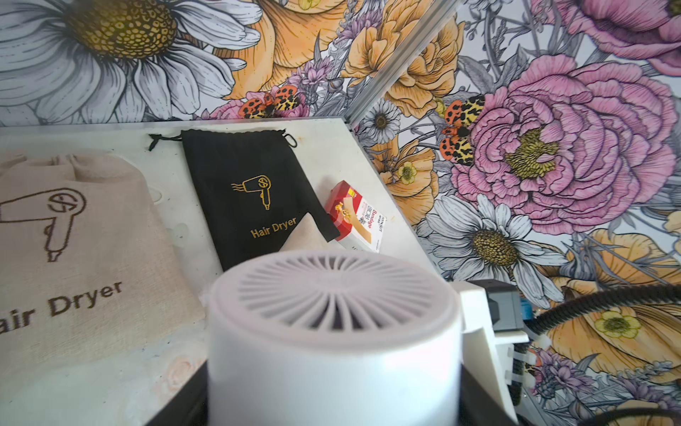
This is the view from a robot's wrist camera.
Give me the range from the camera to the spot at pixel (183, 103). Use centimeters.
41.3
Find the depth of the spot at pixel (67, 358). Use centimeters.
19.0
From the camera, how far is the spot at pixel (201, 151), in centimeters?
39.1
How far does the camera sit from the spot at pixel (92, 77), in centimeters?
30.5
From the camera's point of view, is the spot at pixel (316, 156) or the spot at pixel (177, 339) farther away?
spot at pixel (316, 156)
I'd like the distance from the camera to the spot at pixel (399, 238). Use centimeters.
62.5
